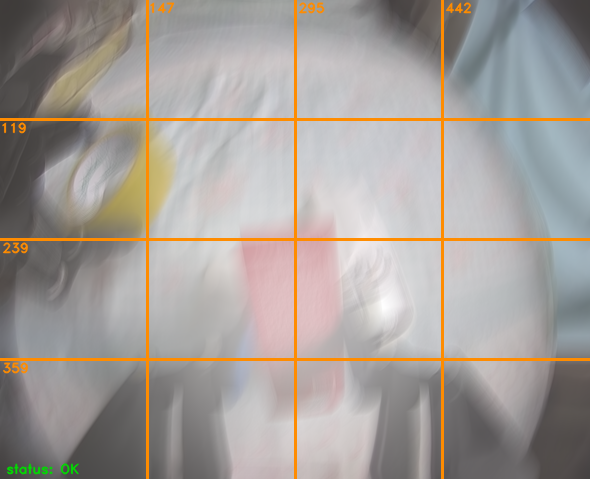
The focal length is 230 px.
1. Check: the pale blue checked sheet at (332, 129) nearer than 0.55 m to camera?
yes
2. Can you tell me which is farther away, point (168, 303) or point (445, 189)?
point (445, 189)
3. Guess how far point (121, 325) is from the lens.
about 0.169 m
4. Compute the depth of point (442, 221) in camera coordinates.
about 0.233 m
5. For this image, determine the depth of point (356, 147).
about 0.252 m
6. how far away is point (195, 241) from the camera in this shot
about 0.203 m
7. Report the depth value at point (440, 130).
about 0.289 m
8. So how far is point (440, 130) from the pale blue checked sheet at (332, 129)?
about 0.215 m
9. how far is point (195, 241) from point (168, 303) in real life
about 0.065 m
